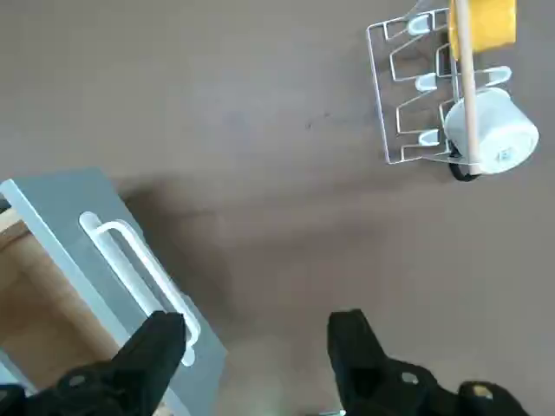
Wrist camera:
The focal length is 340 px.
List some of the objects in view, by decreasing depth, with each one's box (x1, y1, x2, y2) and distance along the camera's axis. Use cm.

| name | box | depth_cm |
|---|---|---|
| white wire mug rack | [367, 0, 512, 181] | 55.3 |
| white mug | [444, 88, 539, 174] | 42.4 |
| yellow mug | [448, 0, 517, 60] | 39.5 |
| gray wooden drawer | [0, 169, 226, 416] | 31.9 |

